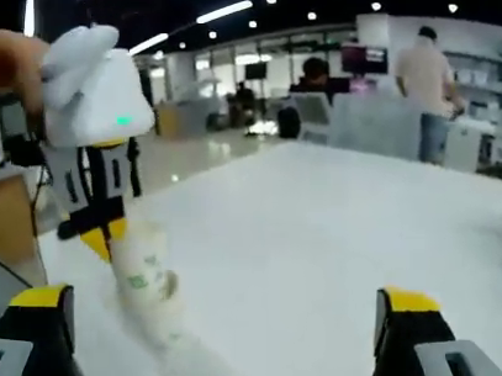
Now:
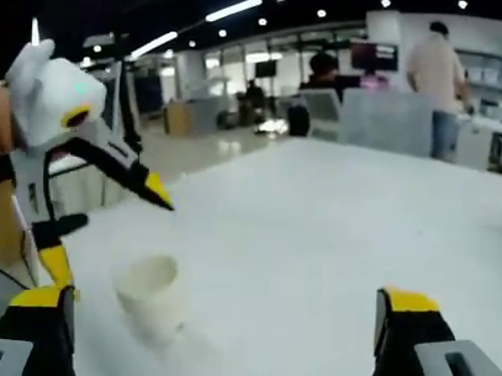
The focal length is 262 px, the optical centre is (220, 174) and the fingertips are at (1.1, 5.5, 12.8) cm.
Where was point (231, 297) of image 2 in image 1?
[228, 298]
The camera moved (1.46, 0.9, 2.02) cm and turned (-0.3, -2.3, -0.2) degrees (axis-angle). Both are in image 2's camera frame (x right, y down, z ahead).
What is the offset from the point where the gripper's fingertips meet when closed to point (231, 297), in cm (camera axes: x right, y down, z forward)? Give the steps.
Same point in image 1: (228, 298)
Lens distortion: too large to triangulate
Depth ≈ 34.3 cm
Right of the camera ≈ 1.5 cm
Down from the camera ≈ 17.5 cm
Offset = (right, down, depth) - fingertips = (1.5, 17.5, 34.3) - (1.1, 5.5, 12.8) = (0.4, 12.0, 21.5) cm
Would closing now pinch that exact spot? no
